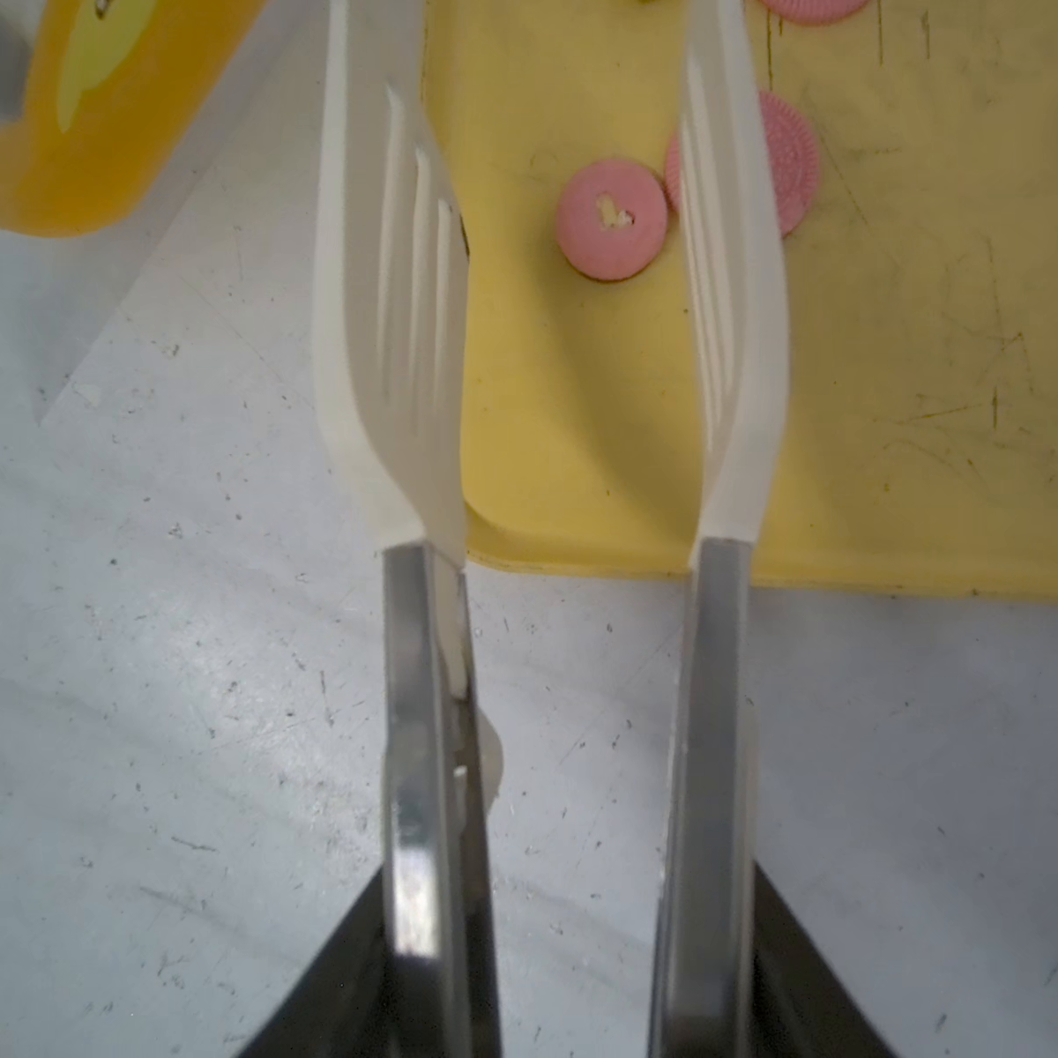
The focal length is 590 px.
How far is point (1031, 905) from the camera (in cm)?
15.5
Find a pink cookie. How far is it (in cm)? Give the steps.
Location: (612, 207)
Edge pixels: (611, 158), (611, 280)
Apparent size = 280 - 158 = 122 px
Physical size ~ 3.3 cm
Distance from the camera = focal length * physical size / apparent size = 590 * 3.3 / 122 = 16.0 cm
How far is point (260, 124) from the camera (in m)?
0.176
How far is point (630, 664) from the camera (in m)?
0.163
